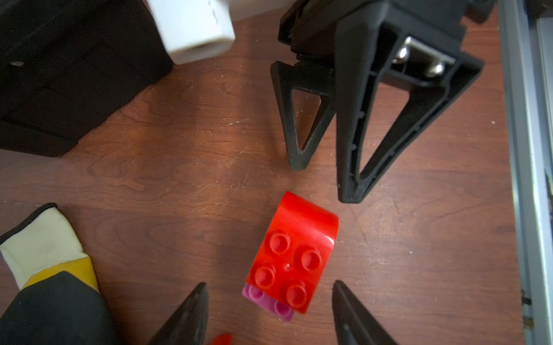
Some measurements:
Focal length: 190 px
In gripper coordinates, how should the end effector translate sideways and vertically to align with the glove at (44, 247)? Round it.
24 cm to the left; 6 cm down
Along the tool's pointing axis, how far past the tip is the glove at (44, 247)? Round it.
9 cm
